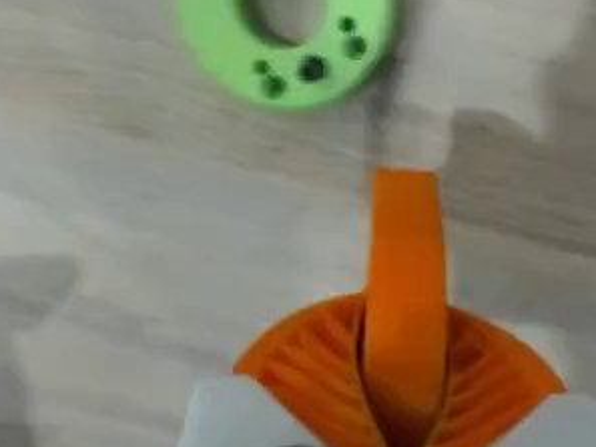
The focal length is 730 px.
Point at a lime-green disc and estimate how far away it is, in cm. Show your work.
Pixel: (281, 75)
Opposite edges: (179, 17), (396, 17)
Apparent size = 396 - 179 = 217 px
Physical size ≈ 8.8 cm
Depth = focal length · physical size / apparent size = 730 · 8.8 / 217 = 29.6 cm
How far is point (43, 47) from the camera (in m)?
0.333
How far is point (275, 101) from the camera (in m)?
0.301
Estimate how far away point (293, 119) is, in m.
0.324
